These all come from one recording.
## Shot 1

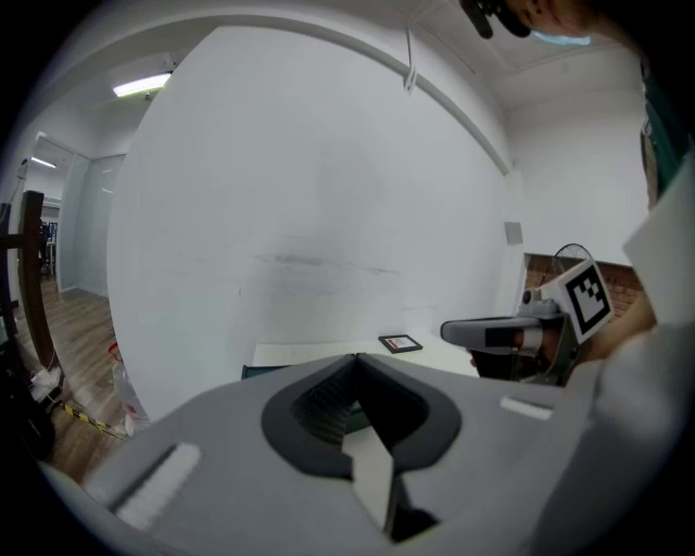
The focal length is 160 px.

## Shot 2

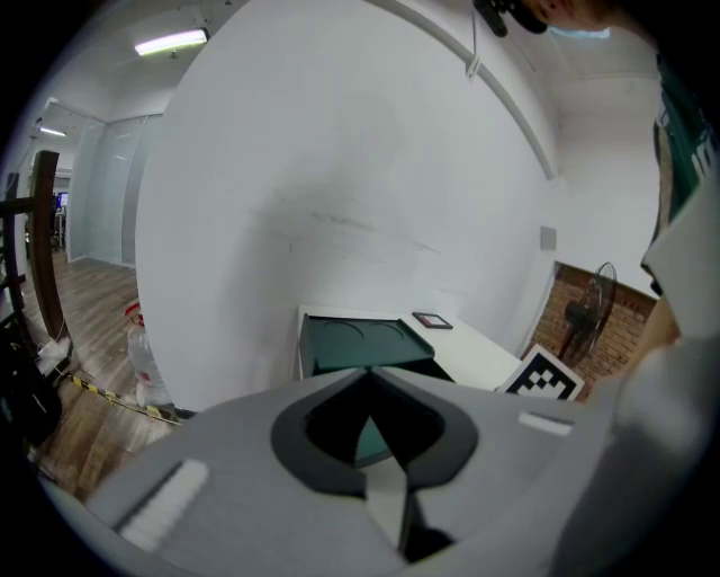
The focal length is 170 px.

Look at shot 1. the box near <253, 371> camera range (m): 0.26
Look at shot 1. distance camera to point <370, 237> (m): 0.57
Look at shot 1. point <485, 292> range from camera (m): 1.02
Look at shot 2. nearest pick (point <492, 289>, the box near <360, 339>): box near <360, 339>
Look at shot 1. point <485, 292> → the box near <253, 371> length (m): 1.42
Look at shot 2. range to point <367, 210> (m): 0.50
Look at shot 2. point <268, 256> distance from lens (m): 0.45
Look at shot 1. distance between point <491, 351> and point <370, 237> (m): 0.50
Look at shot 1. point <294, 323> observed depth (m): 0.50
